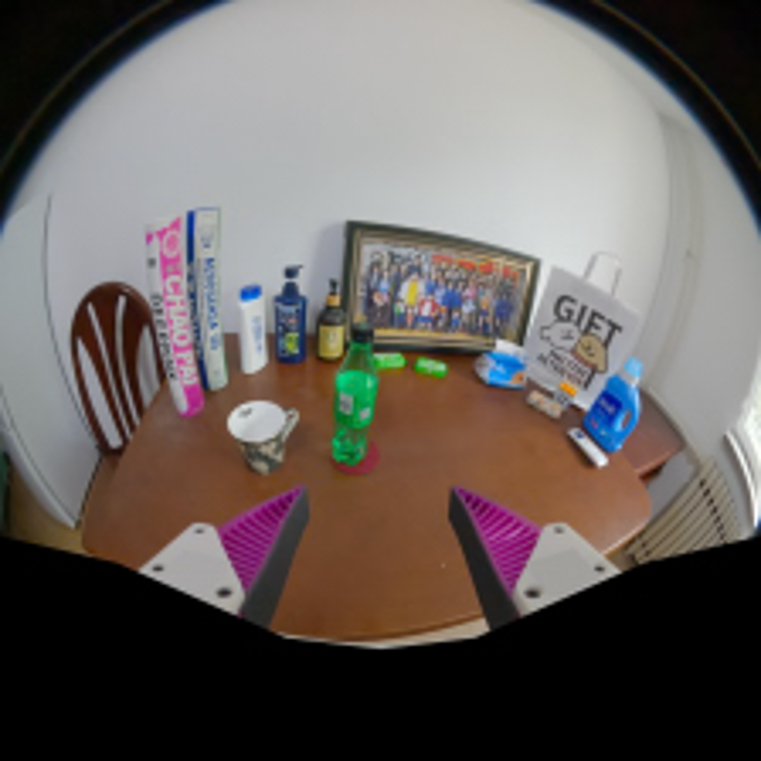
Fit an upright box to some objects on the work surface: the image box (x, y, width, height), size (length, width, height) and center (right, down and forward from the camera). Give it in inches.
white patterned mug: [228, 401, 71, 75], [4.2, 3.8, 3.6], [-7.8, 4.0, 17.8] in

